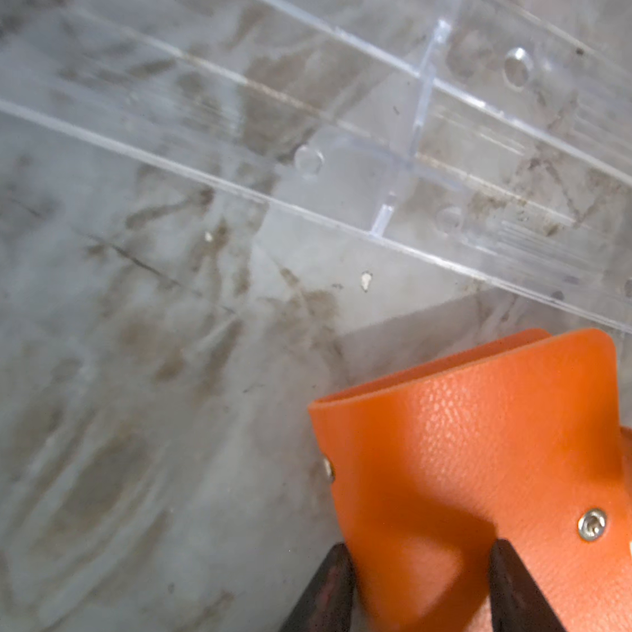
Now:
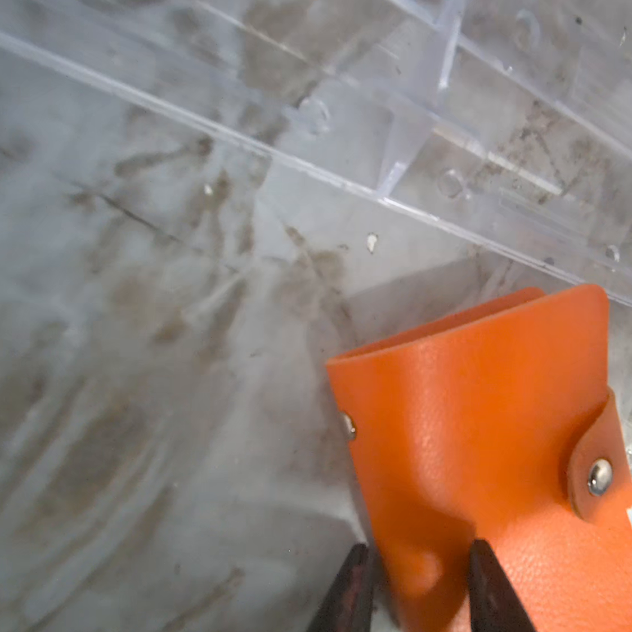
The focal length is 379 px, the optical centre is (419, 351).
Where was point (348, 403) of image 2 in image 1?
[328, 446]
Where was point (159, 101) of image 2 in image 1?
[166, 158]
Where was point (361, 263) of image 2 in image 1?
[355, 301]
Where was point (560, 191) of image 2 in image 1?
[573, 221]
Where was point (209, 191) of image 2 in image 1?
[209, 238]
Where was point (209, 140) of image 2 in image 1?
[210, 191]
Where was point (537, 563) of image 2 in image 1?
hidden
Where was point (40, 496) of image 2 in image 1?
[55, 514]
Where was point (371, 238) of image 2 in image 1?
[365, 277]
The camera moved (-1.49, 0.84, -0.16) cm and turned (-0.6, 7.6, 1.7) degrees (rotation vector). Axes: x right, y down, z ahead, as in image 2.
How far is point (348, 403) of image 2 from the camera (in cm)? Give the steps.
In image 1: (328, 446)
Lens distortion: small, but non-square pixels can throw off triangulation
Depth by eye ≈ 8.4 cm
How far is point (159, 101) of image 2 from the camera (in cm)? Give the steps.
In image 1: (166, 158)
Lens distortion: small, but non-square pixels can throw off triangulation
Depth by eye ≈ 7.6 cm
